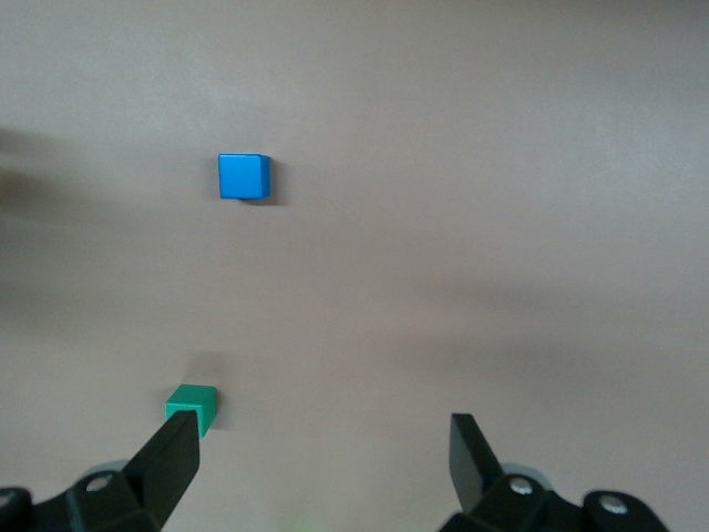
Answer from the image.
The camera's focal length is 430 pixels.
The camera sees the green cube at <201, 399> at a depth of fifty-seven centimetres.
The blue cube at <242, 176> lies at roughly forty-eight centimetres from the camera.
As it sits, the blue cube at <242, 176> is five centimetres tall.
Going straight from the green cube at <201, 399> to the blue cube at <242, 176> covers thirty centimetres.
